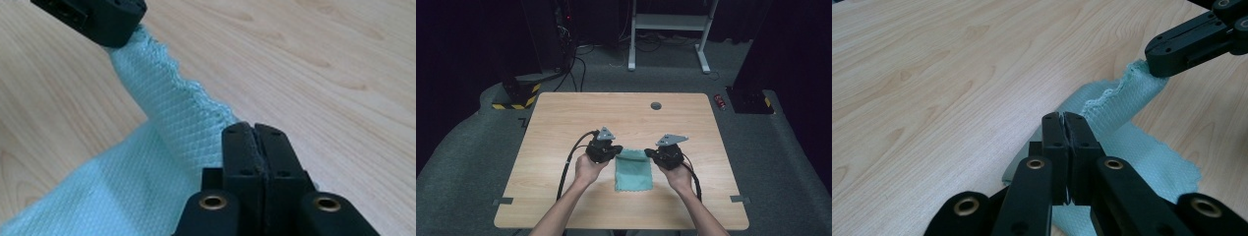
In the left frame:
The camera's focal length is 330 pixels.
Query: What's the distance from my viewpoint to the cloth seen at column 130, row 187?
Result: 20.5 cm
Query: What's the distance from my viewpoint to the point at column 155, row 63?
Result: 14.4 cm
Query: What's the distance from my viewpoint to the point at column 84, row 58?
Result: 28.5 cm
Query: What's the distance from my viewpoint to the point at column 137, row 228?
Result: 19.0 cm
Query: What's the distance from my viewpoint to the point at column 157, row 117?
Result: 14.1 cm
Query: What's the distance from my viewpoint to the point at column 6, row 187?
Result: 21.4 cm
